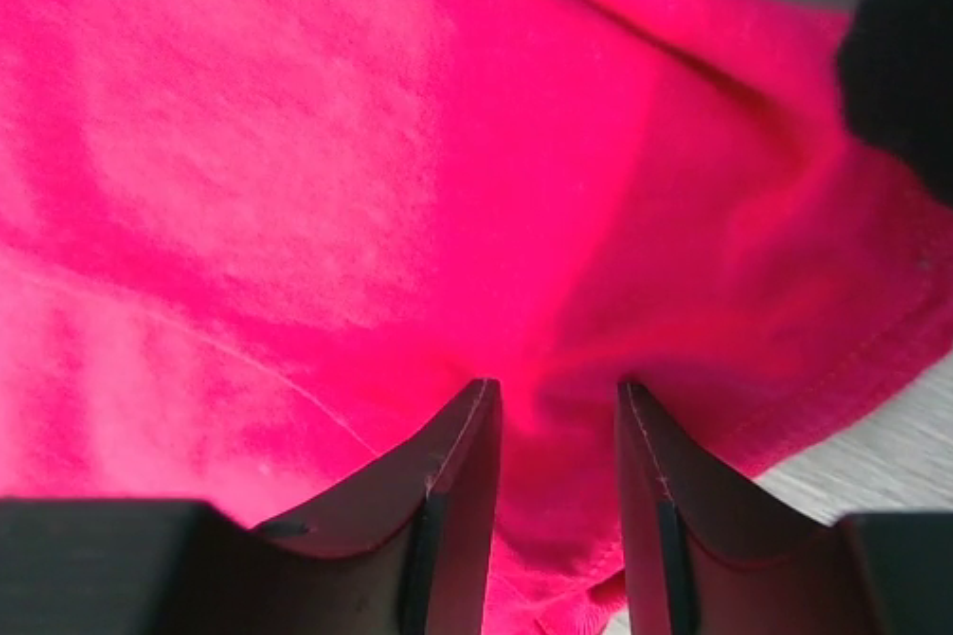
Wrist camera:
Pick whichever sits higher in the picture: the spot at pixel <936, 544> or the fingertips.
the fingertips

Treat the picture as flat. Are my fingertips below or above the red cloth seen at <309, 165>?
below

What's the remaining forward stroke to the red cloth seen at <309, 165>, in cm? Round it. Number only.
4

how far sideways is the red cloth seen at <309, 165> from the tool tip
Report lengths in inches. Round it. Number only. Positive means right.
-2

